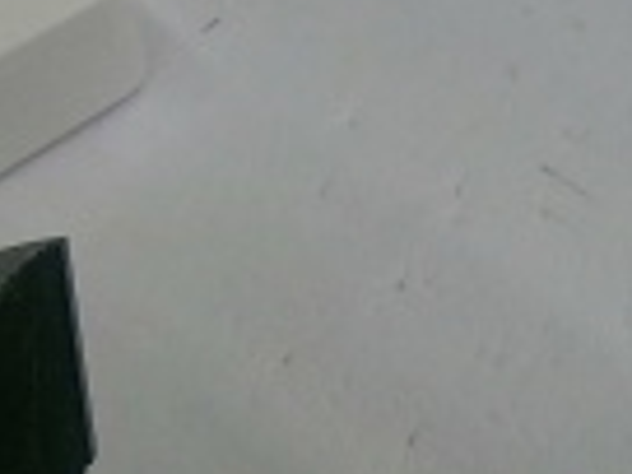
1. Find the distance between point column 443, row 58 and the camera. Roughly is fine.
The z-distance from the camera to point column 443, row 58 is 24 cm.
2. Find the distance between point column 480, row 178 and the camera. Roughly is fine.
The z-distance from the camera to point column 480, row 178 is 22 cm.
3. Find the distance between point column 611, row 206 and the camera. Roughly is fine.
The z-distance from the camera to point column 611, row 206 is 21 cm.
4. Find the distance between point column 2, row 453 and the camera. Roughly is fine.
The z-distance from the camera to point column 2, row 453 is 9 cm.
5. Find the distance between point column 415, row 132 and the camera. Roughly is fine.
The z-distance from the camera to point column 415, row 132 is 22 cm.
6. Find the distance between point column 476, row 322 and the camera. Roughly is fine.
The z-distance from the camera to point column 476, row 322 is 20 cm.
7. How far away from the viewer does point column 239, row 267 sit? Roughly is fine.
Measured from the camera, point column 239, row 267 is 21 cm away.
